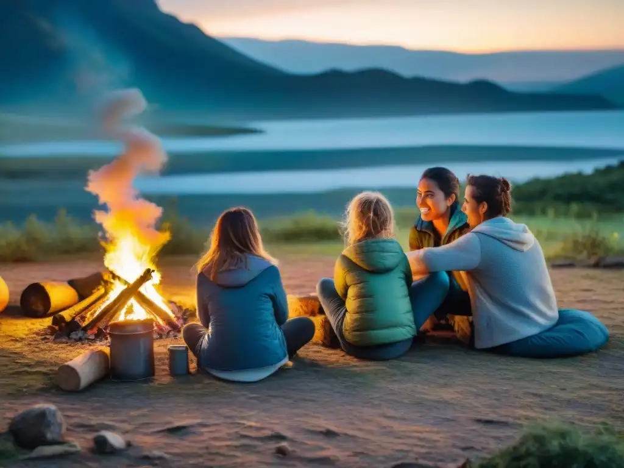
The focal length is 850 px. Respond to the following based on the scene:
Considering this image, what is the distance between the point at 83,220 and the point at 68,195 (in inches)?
95.3

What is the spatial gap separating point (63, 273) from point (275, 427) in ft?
21.5

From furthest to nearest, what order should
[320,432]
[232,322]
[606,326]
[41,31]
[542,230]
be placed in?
[41,31] → [542,230] → [606,326] → [232,322] → [320,432]

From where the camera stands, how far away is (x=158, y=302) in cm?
711

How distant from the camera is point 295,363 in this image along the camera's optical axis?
19.4 ft

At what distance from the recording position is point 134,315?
273 inches

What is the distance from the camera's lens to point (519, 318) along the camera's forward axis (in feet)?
19.8

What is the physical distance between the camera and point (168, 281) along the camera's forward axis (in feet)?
32.3

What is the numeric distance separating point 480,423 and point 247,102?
13548 mm

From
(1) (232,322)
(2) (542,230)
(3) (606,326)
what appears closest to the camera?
(1) (232,322)

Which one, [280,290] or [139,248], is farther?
[139,248]

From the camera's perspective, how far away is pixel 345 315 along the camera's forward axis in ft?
19.9

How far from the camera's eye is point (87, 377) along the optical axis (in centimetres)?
529

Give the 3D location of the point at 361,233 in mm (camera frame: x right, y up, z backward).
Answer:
(344, 6, -5902)

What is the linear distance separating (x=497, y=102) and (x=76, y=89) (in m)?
8.26

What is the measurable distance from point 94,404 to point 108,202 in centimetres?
274

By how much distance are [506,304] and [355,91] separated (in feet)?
37.3

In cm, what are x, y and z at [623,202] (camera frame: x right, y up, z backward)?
(600, 62, -1645)

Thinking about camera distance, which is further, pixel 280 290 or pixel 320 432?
pixel 280 290

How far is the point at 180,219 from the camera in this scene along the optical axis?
43.0ft

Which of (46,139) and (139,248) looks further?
(46,139)

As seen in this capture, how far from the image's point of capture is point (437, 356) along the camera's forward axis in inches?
241

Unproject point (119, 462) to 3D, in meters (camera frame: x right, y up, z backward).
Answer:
(-0.93, -1.10, -4.10)
